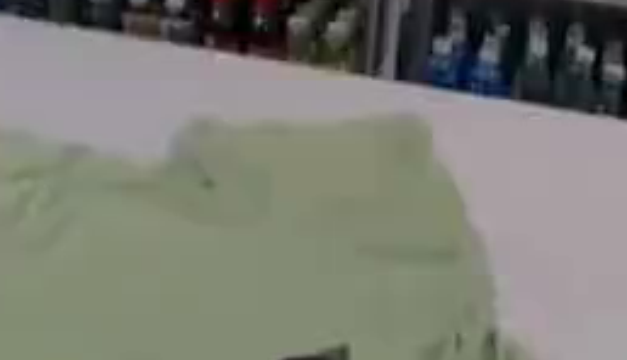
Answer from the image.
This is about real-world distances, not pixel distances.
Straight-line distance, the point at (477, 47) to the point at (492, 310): 1109 millimeters.
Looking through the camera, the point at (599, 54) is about 1427 millimeters away.
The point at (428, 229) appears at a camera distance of 481 millimeters.
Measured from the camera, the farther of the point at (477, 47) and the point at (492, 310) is the point at (477, 47).
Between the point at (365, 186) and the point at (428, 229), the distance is 59 millimeters.
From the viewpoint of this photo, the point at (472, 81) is 1376 millimeters away.
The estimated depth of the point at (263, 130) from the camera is 574 millimeters.
